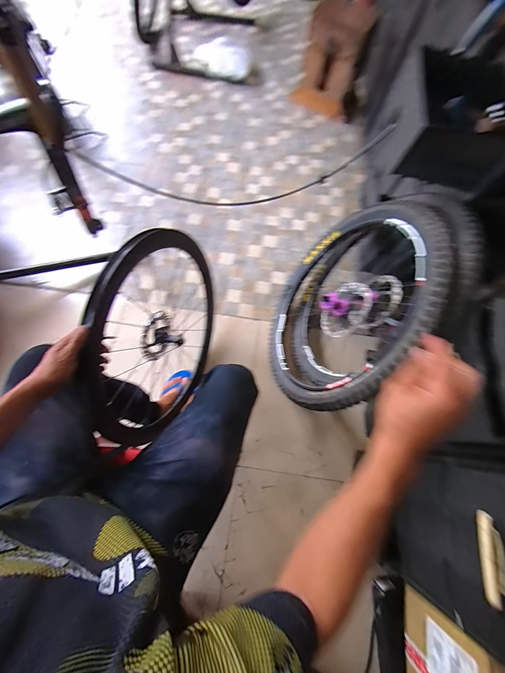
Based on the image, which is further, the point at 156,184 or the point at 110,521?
the point at 156,184

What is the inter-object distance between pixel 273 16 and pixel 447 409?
2.723m

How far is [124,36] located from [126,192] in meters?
1.514

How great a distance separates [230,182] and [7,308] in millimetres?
1216

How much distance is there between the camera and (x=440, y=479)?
65.5 cm

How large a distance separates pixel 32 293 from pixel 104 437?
932 mm

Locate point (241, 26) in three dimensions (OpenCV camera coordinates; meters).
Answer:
(-0.078, -2.146, 1.856)

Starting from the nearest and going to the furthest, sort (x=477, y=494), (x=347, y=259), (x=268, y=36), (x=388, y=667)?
(x=477, y=494)
(x=388, y=667)
(x=347, y=259)
(x=268, y=36)

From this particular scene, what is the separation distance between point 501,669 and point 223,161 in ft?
6.415

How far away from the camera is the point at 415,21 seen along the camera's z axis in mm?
1132

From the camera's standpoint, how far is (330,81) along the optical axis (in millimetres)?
1486

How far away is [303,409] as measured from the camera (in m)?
1.048

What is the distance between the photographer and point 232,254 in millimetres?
1286

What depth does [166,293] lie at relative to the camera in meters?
1.181

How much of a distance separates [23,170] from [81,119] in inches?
17.11

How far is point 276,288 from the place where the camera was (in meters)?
1.246

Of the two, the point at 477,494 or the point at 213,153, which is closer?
the point at 477,494

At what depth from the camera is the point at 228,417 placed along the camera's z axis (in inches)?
21.50

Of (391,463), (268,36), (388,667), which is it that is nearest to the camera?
(391,463)

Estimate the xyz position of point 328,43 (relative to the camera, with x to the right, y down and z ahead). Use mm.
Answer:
(383, -1484, 1359)

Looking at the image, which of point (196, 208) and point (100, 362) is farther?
point (196, 208)

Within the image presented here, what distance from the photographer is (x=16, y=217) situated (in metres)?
1.339

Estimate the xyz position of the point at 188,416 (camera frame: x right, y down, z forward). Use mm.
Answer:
(-132, 164, 555)
